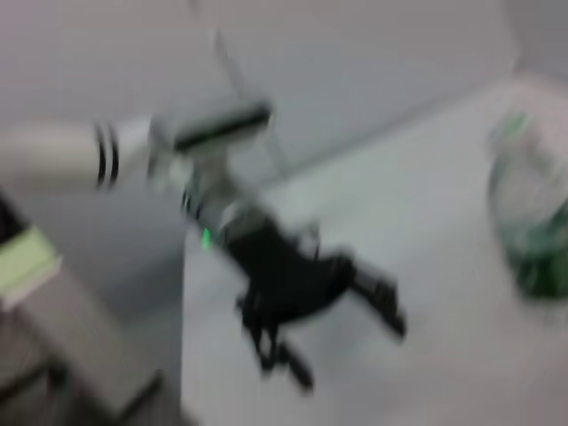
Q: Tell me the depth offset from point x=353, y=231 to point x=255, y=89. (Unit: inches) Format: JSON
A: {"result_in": 5.2}
